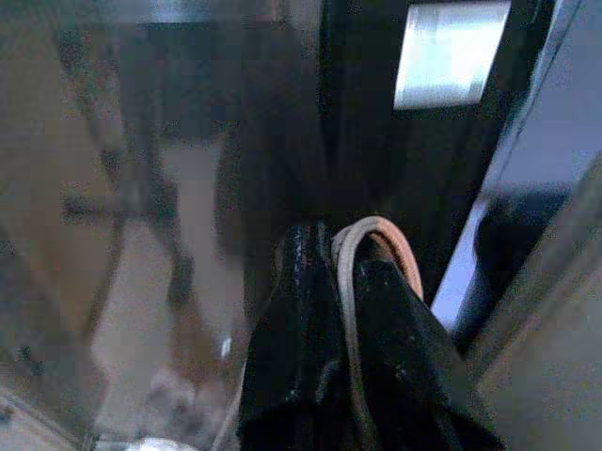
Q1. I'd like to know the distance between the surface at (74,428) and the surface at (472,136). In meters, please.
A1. 0.822m

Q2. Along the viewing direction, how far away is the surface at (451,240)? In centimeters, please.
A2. 34.8cm

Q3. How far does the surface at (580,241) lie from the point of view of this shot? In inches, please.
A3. 11.2in

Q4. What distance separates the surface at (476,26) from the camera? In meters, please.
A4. 0.222m

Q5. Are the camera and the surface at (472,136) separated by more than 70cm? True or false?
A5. false

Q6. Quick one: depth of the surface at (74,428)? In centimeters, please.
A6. 69.9cm

